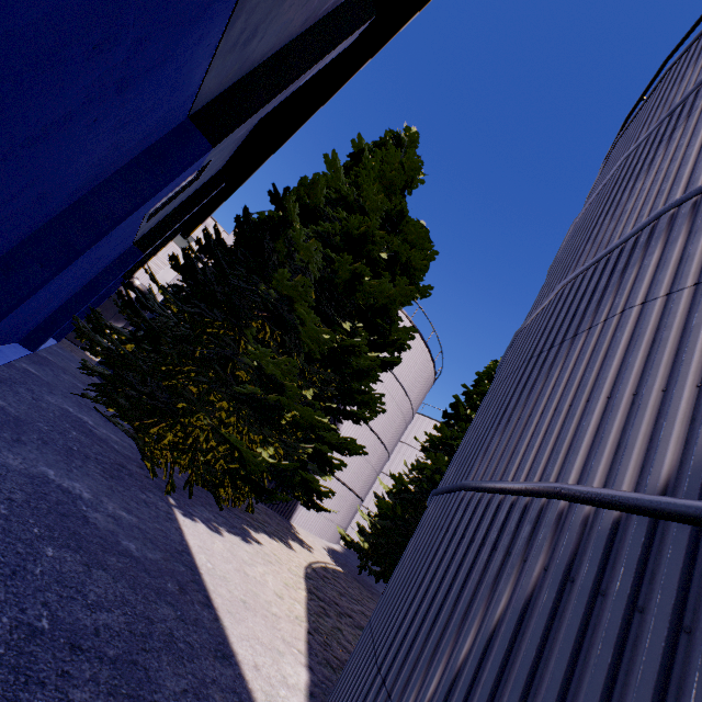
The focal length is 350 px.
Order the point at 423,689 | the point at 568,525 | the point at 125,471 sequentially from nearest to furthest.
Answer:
the point at 568,525
the point at 423,689
the point at 125,471

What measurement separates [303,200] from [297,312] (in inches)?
177

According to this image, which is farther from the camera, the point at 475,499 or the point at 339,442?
the point at 339,442

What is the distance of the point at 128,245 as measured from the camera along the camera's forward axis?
12820 mm

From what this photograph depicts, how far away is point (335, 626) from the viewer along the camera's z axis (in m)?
6.91

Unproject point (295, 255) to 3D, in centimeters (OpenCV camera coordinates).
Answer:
(-137, -238, 869)

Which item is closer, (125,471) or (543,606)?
(543,606)

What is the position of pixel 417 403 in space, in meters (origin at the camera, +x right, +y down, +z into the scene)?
(4.30, 3.37, 22.72)

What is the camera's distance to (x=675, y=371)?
7.36 ft

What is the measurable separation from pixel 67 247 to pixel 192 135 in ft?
8.06

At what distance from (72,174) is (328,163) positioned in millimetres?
8716

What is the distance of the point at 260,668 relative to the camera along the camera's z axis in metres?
3.94

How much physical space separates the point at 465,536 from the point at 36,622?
11.2 feet

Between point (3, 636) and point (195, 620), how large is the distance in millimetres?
2073

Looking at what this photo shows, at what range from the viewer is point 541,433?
305 centimetres

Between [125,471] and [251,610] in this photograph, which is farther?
[125,471]

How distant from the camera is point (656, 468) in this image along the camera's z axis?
6.39 ft

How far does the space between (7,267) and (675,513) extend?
6555mm

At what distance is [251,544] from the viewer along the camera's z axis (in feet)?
27.4

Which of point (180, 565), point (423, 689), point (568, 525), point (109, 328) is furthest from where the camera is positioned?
point (109, 328)

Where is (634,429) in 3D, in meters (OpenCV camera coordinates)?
(1.79, 0.50, 2.22)

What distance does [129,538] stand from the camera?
4.70 metres

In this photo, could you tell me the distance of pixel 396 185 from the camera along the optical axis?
37.6 feet
